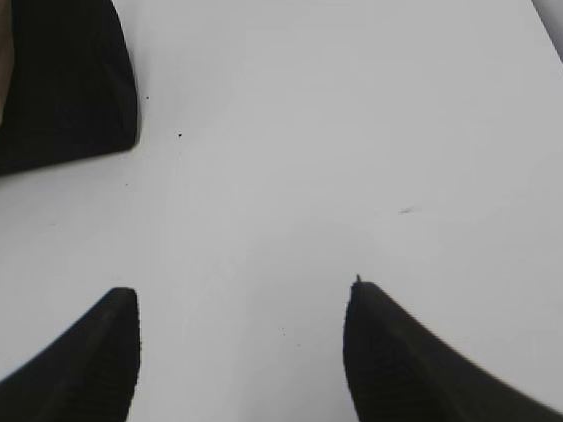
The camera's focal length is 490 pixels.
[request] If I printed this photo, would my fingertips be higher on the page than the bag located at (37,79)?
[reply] no
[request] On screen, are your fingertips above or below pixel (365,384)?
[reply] above
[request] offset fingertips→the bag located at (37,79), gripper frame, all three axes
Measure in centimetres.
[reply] left 16.1, up 1.2, forward 31.9
